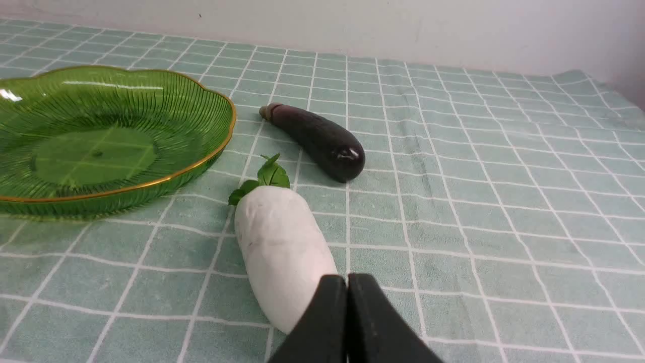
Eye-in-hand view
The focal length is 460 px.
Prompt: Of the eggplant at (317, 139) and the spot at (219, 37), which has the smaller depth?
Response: Should be the eggplant at (317, 139).

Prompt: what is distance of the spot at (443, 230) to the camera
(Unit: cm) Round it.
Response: 38cm.

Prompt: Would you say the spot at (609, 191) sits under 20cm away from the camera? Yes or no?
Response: No.

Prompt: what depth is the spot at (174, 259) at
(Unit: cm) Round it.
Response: Roughly 32cm from the viewpoint.

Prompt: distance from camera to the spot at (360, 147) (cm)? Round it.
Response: It's 42cm away.

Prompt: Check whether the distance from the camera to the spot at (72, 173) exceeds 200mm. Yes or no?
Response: Yes.

